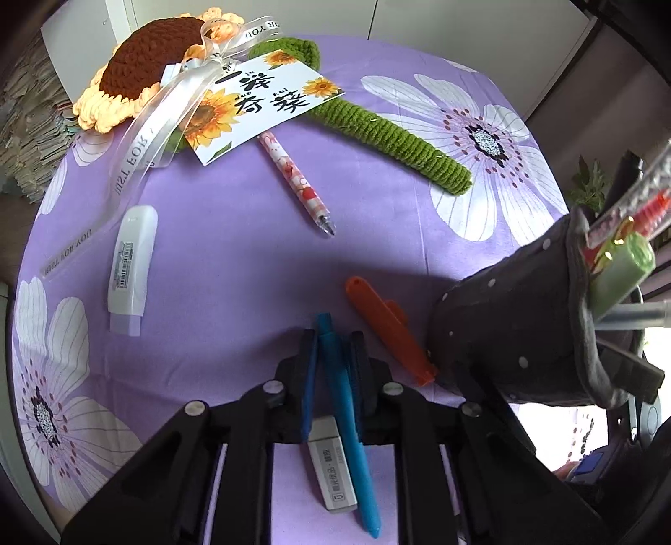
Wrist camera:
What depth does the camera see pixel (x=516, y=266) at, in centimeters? 7.8 centimeters
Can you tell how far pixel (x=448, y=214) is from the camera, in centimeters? 16.3 centimeters
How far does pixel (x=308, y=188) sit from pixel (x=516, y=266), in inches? 4.6 inches
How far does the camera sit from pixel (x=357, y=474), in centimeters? 9.5 centimeters
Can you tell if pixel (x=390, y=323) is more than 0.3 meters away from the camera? No
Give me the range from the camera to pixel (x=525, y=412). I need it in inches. 4.8 inches
